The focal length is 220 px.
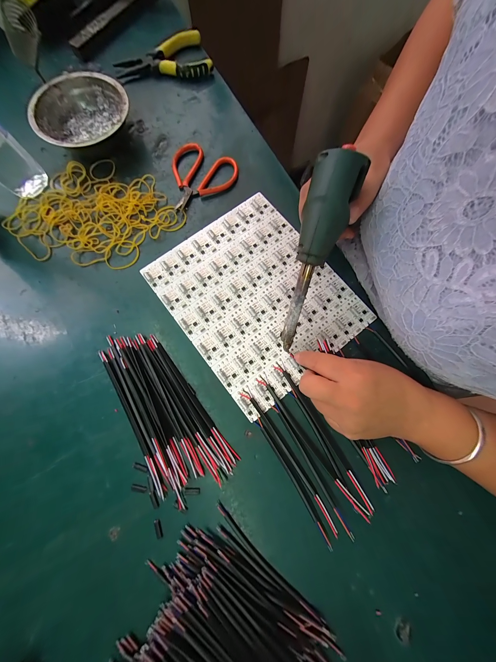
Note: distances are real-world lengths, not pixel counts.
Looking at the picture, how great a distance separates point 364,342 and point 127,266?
323mm

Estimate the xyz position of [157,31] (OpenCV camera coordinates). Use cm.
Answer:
(-15.1, -50.2, 36.5)

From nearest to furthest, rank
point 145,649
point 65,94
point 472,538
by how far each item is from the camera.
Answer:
1. point 145,649
2. point 472,538
3. point 65,94

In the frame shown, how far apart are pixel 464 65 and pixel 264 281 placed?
220 mm

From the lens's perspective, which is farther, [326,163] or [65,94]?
[65,94]

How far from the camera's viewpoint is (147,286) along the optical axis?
0.28 meters

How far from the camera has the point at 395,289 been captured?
0.20 m

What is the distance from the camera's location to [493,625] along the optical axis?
22.0cm

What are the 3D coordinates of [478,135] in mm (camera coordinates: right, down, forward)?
(151, -128, 143)

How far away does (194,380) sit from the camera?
260 millimetres

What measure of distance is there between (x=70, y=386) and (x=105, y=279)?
13.8cm

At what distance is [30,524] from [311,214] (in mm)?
407

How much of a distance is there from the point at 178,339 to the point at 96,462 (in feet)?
0.52

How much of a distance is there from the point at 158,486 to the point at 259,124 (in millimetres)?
977

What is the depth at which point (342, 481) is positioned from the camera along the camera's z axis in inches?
9.13

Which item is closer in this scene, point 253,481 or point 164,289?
point 253,481

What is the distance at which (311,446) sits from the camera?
0.808ft

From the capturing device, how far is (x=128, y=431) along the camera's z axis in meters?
0.24

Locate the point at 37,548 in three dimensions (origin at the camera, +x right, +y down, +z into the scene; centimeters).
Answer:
(-21.0, 21.7, 21.7)

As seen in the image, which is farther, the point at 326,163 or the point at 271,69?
the point at 271,69

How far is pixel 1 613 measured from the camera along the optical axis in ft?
0.68

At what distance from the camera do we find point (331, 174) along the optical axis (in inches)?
6.75

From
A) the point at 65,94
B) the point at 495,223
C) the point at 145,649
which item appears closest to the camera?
the point at 495,223
